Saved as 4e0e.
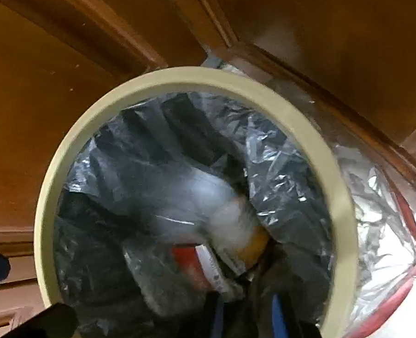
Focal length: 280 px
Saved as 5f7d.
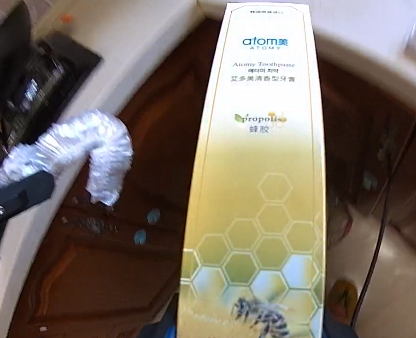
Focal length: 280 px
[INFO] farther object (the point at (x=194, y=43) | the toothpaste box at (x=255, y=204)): The point at (x=194, y=43)
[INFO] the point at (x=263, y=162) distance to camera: 10.1 centimeters
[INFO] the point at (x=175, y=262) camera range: 88.4 centimeters
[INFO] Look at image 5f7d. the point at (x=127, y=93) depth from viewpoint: 39.5 centimeters
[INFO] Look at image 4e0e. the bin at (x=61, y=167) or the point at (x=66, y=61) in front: The bin at (x=61, y=167)
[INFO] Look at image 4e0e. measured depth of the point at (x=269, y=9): 16.9 centimeters
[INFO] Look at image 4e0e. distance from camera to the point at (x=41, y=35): 18.9 centimeters
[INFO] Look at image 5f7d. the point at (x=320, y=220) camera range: 8.5 centimeters
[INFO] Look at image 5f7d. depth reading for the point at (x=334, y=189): 80.9 centimeters
